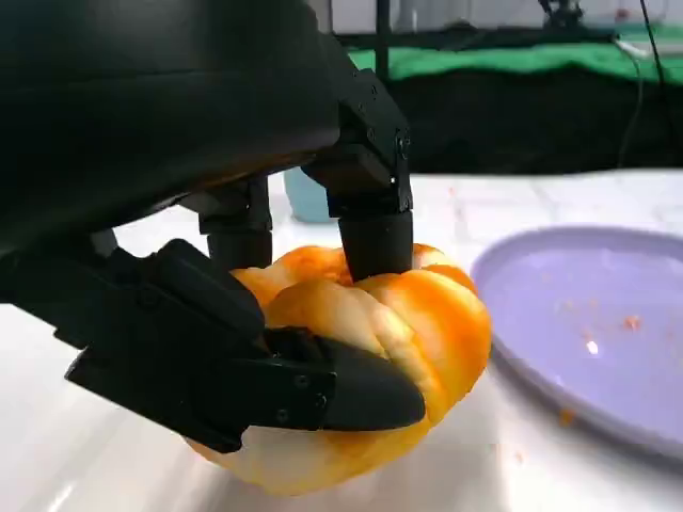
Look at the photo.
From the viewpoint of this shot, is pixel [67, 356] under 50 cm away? Yes
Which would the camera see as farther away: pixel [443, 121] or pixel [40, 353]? Pixel [443, 121]
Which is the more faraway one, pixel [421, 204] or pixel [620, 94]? Pixel [620, 94]
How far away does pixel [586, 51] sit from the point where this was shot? 76.1 cm
